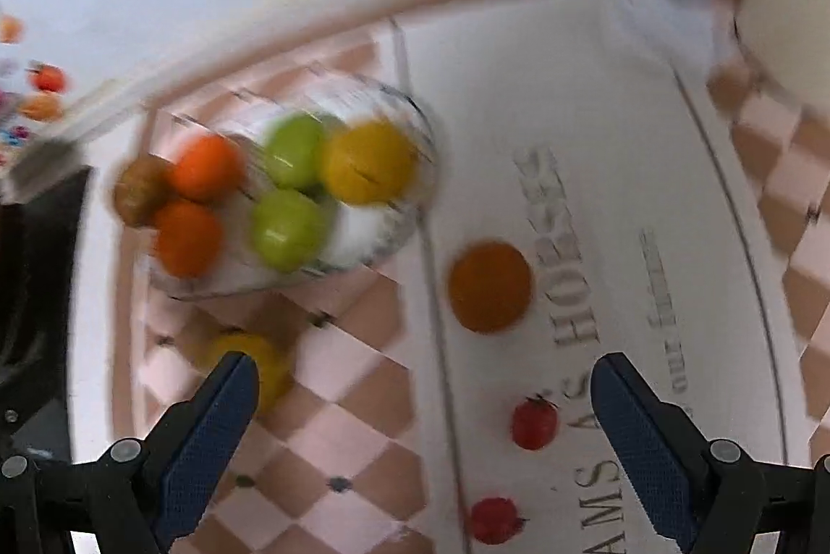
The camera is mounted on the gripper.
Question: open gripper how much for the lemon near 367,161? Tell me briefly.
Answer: Around 63 mm across.

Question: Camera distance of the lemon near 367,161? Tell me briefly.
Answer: 274 mm, roughly.

